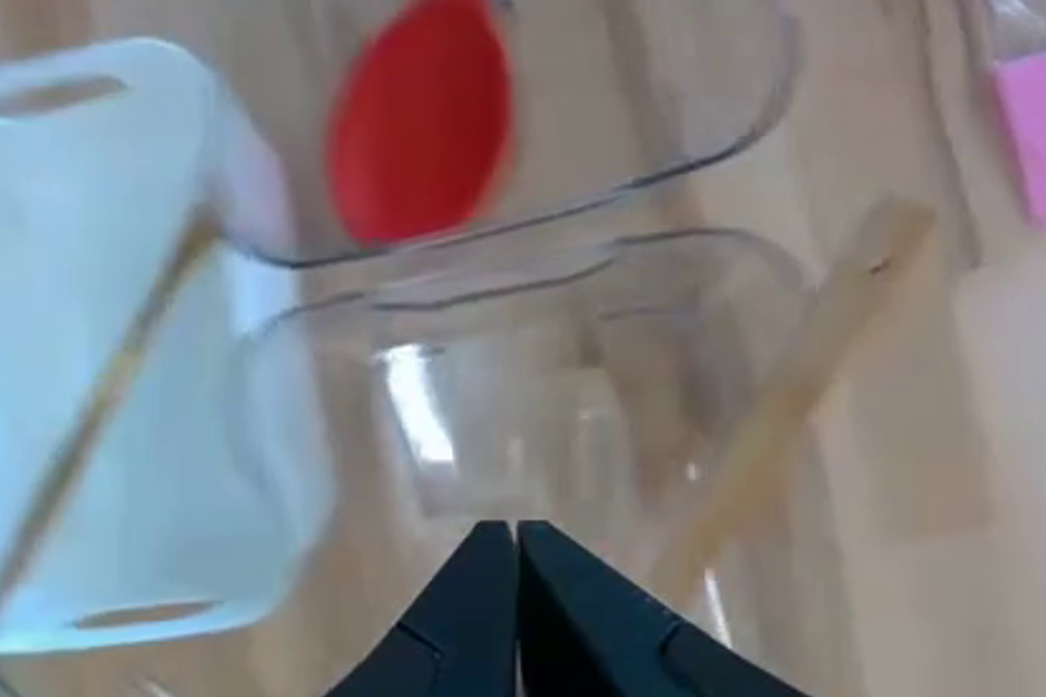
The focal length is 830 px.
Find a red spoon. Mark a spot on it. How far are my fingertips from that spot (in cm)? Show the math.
Where the fingertips would meet: at (529, 565), depth ~ 10.9 cm
Red spoon: at (420, 125), depth ~ 31.3 cm
Forward = object depth - fingertip depth = 31.3 - 10.9 = 20.4 cm
Right of the fingertips ~ -2.1 cm
Down from the fingertips ~ -13.2 cm
Straight-line distance = sqrt(forward**2 + right**2 + down**2) = sqrt(20.4**2 + (-2.1)**2 + (-13.2)**2) = 24.4 cm
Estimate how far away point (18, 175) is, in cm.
33.4
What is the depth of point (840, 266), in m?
0.314
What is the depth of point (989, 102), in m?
0.302
